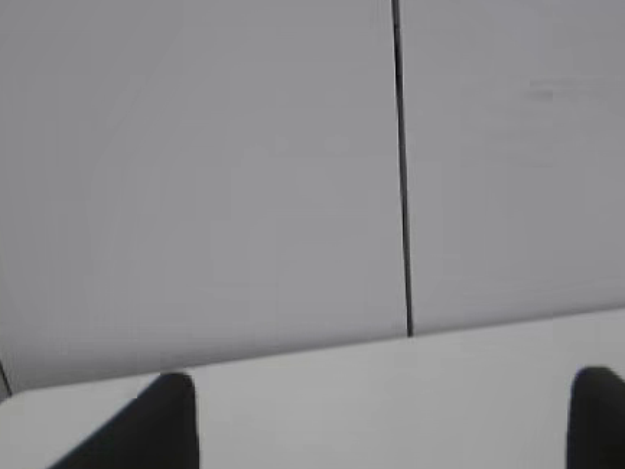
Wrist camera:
* **camera depth of the spot at pixel <474, 156> (cm):** 53.6
* **the spot at pixel <352, 251> distance from the spot at pixel <129, 191> (cm):** 17.6
* **lens-to-spot at pixel <129, 191> distance (cm):** 53.5
* **the spot at pixel <352, 251> compared to the spot at pixel <119, 33>, nearer:** spot at pixel <119, 33>
